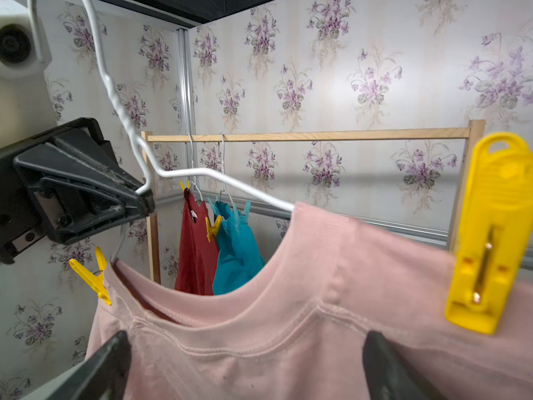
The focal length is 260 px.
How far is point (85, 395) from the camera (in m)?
0.074
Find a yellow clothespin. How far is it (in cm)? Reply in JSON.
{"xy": [509, 175], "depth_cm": 6.5}
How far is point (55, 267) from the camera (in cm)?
75.7
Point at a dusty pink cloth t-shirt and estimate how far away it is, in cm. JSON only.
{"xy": [247, 359], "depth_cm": 13.1}
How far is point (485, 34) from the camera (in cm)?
49.9
